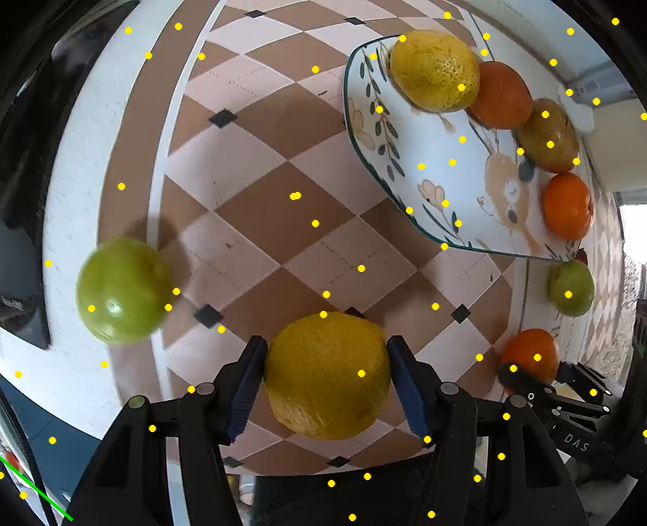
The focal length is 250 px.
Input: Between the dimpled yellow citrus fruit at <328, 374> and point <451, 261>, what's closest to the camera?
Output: Looks like the dimpled yellow citrus fruit at <328, 374>.
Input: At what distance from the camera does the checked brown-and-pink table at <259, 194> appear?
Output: It's 5.0 inches away.
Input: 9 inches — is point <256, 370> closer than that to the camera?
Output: Yes.
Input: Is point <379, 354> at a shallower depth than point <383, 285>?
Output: Yes.
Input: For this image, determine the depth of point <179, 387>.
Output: Roughly 5.1 inches from the viewpoint.
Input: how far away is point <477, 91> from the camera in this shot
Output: About 3.6 inches from the camera.
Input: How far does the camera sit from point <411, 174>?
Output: Approximately 5.2 inches.
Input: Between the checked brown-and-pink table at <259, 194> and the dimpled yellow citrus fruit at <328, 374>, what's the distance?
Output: 3.9 inches or so.
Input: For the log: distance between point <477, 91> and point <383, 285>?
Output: 5.3 inches or so.
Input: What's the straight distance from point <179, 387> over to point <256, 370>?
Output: I get 3.4 inches.
